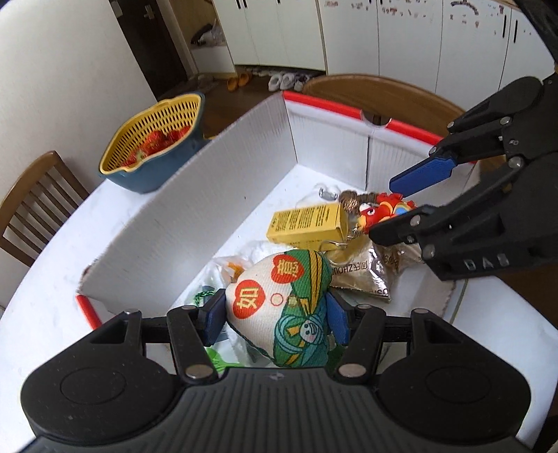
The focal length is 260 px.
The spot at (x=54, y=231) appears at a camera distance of 82.0 cm.
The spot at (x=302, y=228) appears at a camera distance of 22.5 cm.
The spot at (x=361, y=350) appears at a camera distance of 6.9 cm.
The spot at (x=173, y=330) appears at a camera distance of 7.9 cm.
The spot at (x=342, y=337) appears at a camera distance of 10.1 cm.
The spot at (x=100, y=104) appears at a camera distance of 83.2 cm.
